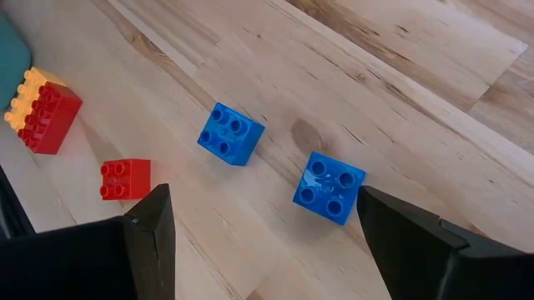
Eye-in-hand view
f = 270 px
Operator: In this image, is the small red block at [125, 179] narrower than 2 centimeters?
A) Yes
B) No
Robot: B
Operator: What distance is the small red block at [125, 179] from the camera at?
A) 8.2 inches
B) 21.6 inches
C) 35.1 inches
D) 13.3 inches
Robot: A
